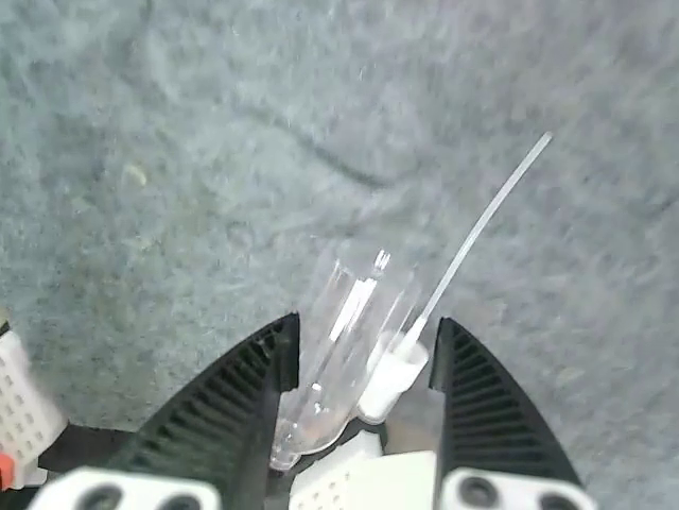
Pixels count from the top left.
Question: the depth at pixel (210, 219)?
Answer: around 9 inches

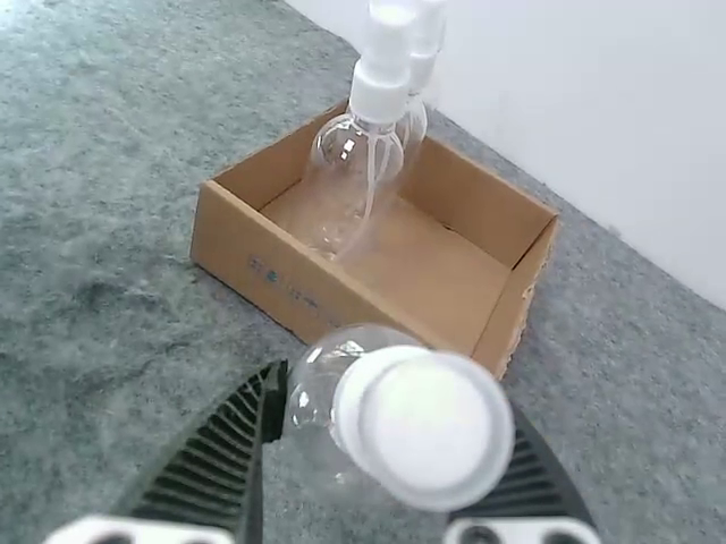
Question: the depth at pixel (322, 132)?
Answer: around 10 inches

